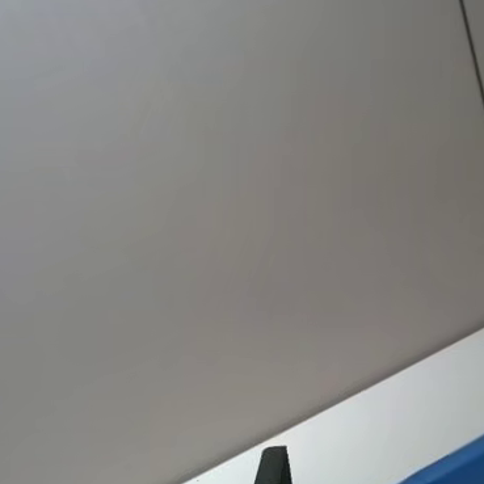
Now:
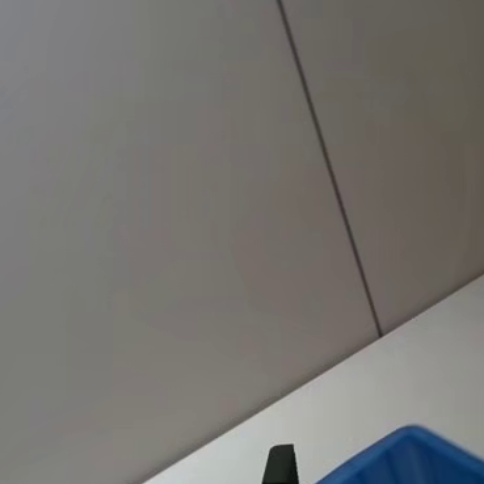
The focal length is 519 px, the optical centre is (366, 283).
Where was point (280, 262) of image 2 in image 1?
[437, 225]
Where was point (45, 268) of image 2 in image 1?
[238, 225]
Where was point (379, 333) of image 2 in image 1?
out of view
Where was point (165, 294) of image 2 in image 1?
[334, 251]
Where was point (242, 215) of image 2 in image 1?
[404, 178]
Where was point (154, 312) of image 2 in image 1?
[324, 268]
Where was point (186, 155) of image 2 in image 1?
[357, 121]
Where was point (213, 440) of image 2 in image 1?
[368, 386]
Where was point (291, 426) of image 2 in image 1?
[443, 382]
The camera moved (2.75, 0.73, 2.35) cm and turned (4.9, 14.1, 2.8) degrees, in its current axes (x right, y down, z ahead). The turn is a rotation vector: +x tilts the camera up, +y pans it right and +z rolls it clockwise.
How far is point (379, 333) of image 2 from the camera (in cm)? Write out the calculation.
In image 1: out of view, so can't triangulate
Depth ~ 66.2 cm
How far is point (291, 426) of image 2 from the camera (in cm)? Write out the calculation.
In image 1: (443, 382)
Lens distortion: small
With the camera's turn undone = (443, 382) rotated by (-4.9, -14.1, -2.8) degrees = (321, 427)
Shift in x = 321 - 291 = 30 px
Pixels from centre = 321 - 366 = -45 px
Depth = (focal length * move right - pixels from centre * move ahead) / shift = (519 * 2.75 - (-45) * 2.35) / 30 = (1427.25 - (-105.75)) / 30 = 1533 / 30 = 51.1 cm
